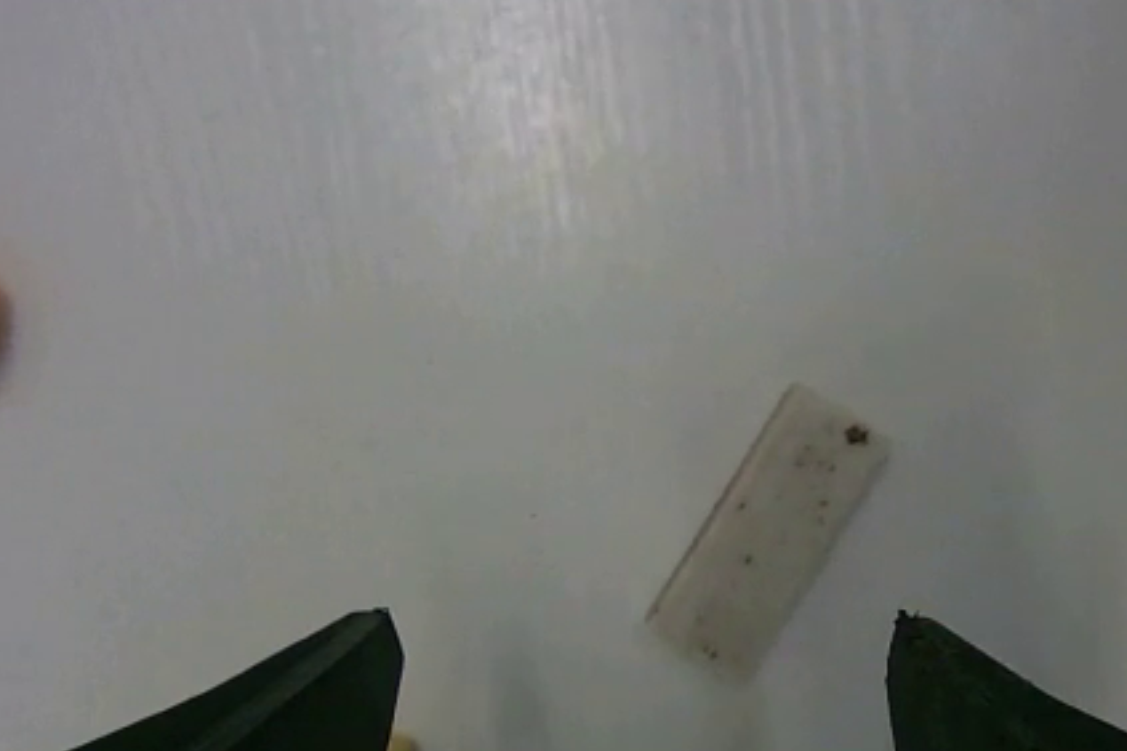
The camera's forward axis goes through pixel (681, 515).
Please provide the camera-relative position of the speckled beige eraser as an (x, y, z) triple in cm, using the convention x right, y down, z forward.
(1.6, 0.3, 19.8)
